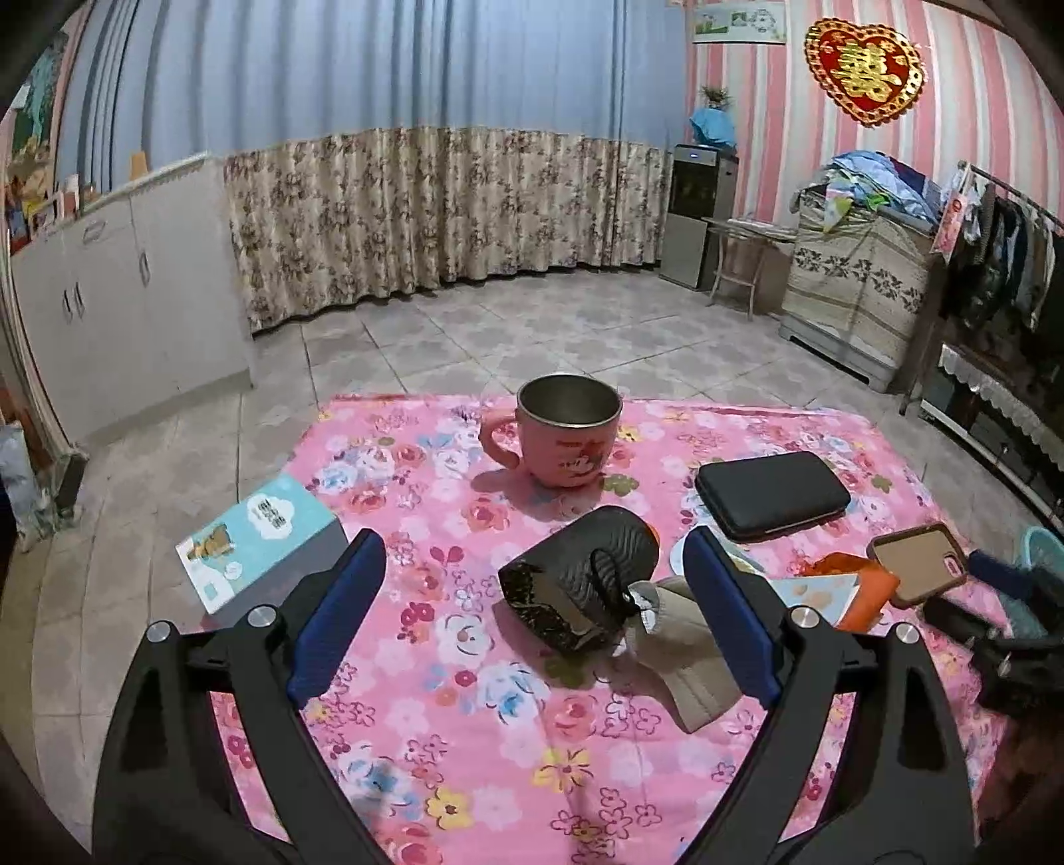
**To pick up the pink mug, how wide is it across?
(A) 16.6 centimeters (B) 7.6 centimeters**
(B) 7.6 centimeters

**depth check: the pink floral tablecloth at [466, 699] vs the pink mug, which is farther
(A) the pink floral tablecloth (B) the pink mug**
(B) the pink mug

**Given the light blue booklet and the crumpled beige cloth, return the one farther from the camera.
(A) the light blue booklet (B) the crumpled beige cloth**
(A) the light blue booklet

